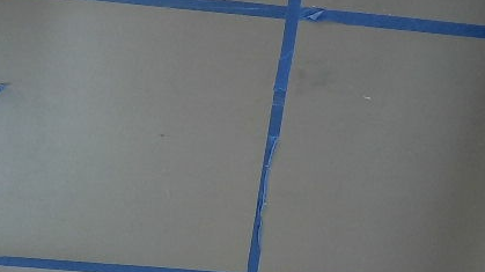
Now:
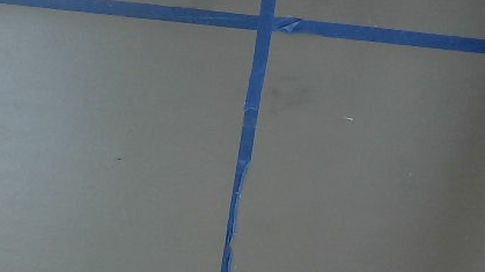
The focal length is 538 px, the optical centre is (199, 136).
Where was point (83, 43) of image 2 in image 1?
[133, 31]
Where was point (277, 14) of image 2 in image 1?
[303, 4]
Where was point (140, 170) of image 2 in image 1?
[181, 146]
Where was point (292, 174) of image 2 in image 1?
[316, 148]
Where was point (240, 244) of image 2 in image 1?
[269, 214]
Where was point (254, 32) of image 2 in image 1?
[283, 21]
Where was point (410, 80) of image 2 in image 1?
[421, 63]
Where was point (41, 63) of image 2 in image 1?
[95, 49]
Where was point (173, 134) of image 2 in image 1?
[210, 113]
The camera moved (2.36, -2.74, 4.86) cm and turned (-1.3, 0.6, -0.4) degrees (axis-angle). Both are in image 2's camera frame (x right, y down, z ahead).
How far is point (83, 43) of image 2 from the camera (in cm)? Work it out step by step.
In image 1: (133, 31)
Lens distortion: small
With the camera's turn undone = (133, 31) rotated by (1.3, -0.6, 0.4) degrees = (128, 18)
Shift in x = 128 - 83 = 45 px
Pixels from centre = 128 - 199 = -71 px
Depth = (focal length * move right - pixels from centre * move ahead) / shift = (538 * 2.36 - (-71) * 4.86) / 45 = (1269.68 - (-345.06)) / 45 = 1614.74 / 45 = 35.9 cm
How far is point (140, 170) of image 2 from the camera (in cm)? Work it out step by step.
In image 1: (181, 146)
Lens distortion: small
With the camera's turn undone = (181, 146) rotated by (1.3, -0.6, 0.4) degrees = (175, 134)
Shift in y = 134 - 170 = -36 px
Pixels from centre = 134 - 136 = -2 px
Depth = (focal length * move down - pixels from centre * move ahead) / shift = (538 * (-2.74) - (-2) * 4.86) / (-36) = (-1474.12 - (-9.72)) / (-36) = -1464.4 / (-36) = 40.7 cm
